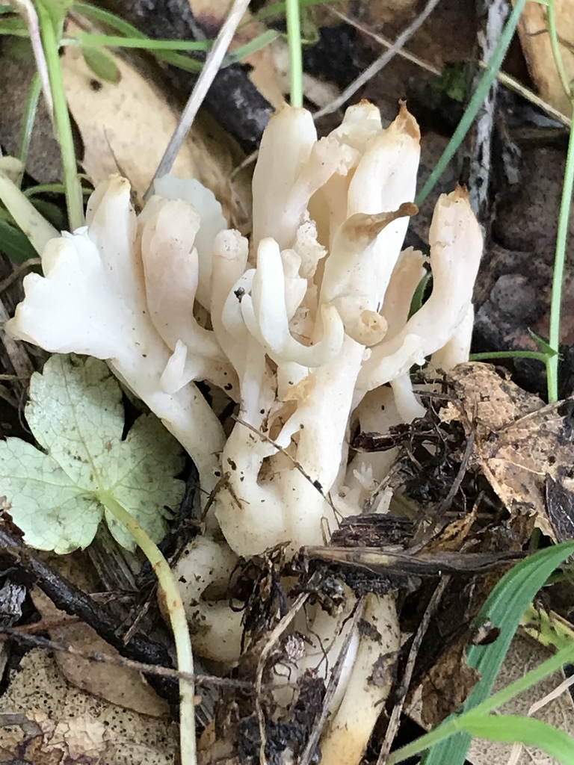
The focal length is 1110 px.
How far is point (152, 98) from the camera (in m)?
0.142
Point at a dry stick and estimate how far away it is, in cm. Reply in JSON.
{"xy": [288, 456], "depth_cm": 12.1}
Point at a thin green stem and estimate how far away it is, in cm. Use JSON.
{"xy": [62, 119], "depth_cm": 12.5}
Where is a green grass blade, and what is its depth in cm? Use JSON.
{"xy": [135, 42], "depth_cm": 13.2}
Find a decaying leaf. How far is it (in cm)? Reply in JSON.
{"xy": [139, 130], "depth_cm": 14.0}
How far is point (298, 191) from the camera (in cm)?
11.9
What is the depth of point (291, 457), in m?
0.122
